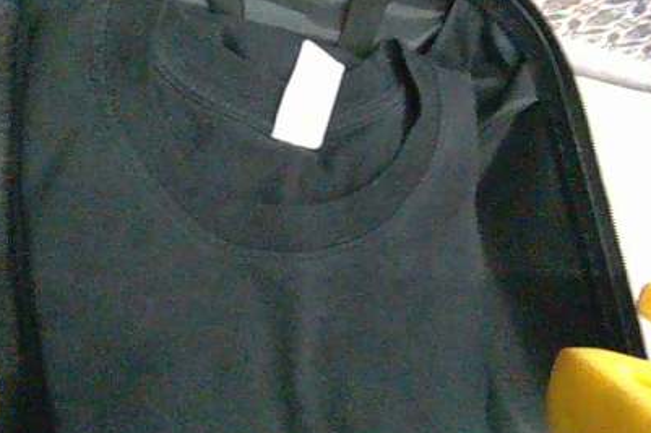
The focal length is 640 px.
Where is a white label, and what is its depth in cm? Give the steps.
Pixel: (307, 98)
Endpoints: (293, 145), (324, 51)
Size in the image = sqrt((324 - 293)^2 + (145 - 51)^2) = 99 px
Real size: about 4.7 cm
Distance from the camera = focal length * real size / size in the image = 640 * 4.7 / 99 = 30.4 cm
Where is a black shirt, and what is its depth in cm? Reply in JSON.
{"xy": [293, 334], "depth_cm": 26.4}
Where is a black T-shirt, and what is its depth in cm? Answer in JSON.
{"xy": [244, 302], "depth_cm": 25.8}
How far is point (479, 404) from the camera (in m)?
0.29
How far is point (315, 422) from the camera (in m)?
0.26
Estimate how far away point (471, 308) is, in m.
0.31
